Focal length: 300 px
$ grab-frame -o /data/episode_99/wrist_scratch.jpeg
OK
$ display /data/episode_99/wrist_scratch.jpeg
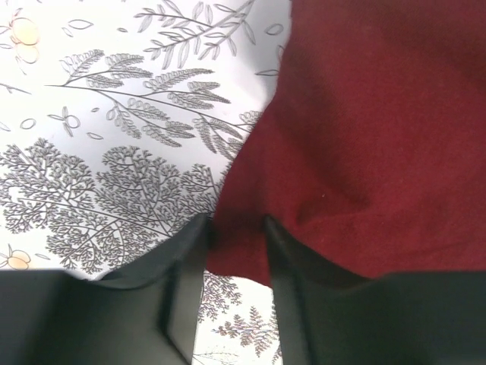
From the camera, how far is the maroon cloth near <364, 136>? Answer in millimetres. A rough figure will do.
117 mm

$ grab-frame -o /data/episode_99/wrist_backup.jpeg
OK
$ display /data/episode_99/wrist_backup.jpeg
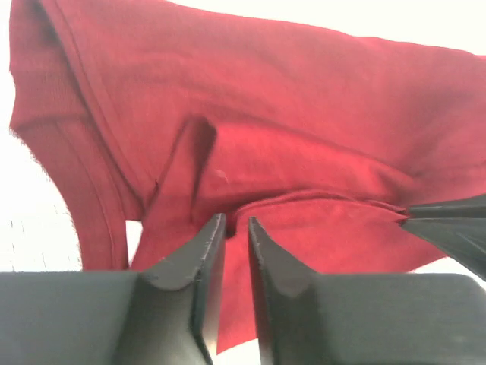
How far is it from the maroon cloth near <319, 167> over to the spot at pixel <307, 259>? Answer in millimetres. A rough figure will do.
79 mm

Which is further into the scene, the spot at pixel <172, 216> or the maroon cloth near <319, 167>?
the maroon cloth near <319, 167>

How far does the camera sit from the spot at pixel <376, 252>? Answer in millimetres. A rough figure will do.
279 mm

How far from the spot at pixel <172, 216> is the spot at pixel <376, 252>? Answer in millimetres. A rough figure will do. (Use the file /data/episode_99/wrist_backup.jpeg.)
205 mm

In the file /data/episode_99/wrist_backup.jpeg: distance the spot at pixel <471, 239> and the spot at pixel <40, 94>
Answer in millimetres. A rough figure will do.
280 mm

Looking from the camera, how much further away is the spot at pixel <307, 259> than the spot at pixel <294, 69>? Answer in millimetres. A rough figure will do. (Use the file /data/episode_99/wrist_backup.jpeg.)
52 mm

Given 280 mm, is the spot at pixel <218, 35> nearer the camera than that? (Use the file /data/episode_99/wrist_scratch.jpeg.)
yes

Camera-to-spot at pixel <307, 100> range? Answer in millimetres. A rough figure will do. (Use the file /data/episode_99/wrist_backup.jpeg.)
200 mm

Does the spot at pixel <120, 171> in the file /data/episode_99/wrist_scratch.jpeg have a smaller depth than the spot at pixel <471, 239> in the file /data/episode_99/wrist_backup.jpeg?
yes

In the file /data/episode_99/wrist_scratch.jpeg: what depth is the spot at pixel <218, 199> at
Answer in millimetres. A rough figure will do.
146 mm

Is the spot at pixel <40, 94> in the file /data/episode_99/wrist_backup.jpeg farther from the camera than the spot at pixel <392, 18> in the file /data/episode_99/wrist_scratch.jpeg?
yes

